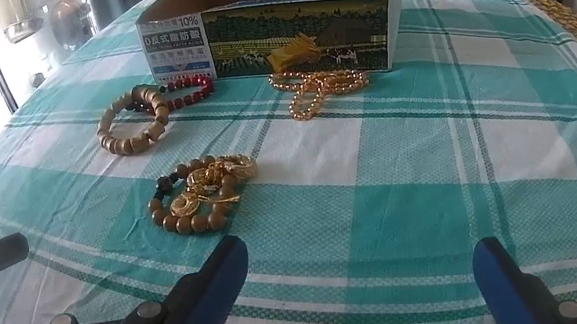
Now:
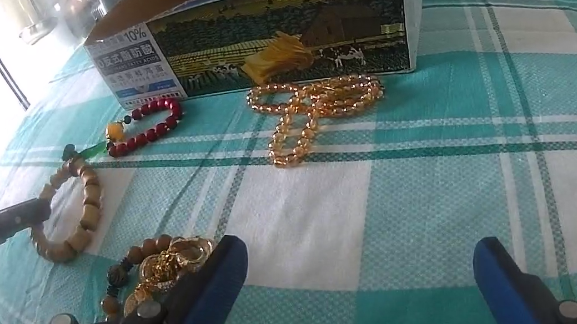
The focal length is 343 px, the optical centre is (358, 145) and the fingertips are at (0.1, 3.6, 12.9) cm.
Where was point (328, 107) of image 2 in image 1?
[331, 87]
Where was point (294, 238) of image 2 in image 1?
[310, 157]
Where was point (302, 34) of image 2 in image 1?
[316, 36]
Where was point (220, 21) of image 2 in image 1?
[259, 20]
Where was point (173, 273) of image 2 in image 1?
[220, 178]
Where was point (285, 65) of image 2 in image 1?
[299, 59]
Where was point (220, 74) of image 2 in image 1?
[249, 60]
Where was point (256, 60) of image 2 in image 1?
[279, 53]
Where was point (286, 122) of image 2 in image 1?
[300, 94]
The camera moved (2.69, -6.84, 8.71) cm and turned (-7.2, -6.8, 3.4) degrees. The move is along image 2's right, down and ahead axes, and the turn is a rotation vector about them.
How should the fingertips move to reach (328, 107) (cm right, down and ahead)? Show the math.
In image 1: (331, 87)
Lens distortion: small
Without the rotation = (331, 87) rotated by (7.2, 6.8, -3.4) degrees = (367, 42)
Parallax in y = 42 - 107 = -65 px
Pixels from centre = 42 - 145 = -103 px
Depth = (focal length × move down - pixels from centre × move ahead) / parallax = (343 × (-6.84) - (-103) × 8.71) / (-65) = (-2346.12 - (-897.13)) / (-65) = -1448.99 / (-65) = 22.3 cm
Right of the camera = (x - centre x) × depth / focal length = (328 - 358) × 22.3 / 343 = -2.0 cm
Down from the camera = (y - centre y) × depth / focal length = (107 - 145) × 22.3 / 343 = -2.5 cm
Offset = (right, down, depth) - fingertips = (-2.0, -2.5, 22.3) - (0.1, 3.6, 12.9) = (-2.1, -6.1, 9.4) cm
Between the fingers? no
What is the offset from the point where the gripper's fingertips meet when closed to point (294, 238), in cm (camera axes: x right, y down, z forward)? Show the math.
In image 1: (310, 157)
Lens distortion: small
Without the rotation = (310, 157) rotated by (7.2, 6.8, -3.4) degrees = (350, 115)
Parallax in y = 115 - 238 = -123 px
Pixels from centre = 115 - 145 = -30 px
Depth = (focal length × move down - pixels from centre × move ahead) / parallax = (343 × (-6.84) - (-30) × 8.71) / (-123) = (-2346.12 - (-261.3)) / (-123) = -2084.82 / (-123) = 16.9 cm
Right of the camera ≈ -3.3 cm
Down from the camera ≈ 4.8 cm
Offset = (right, down, depth) - fingertips = (-3.3, 4.8, 16.9) - (0.1, 3.6, 12.9) = (-3.4, 1.2, 4.0) cm
Between the fingers? no
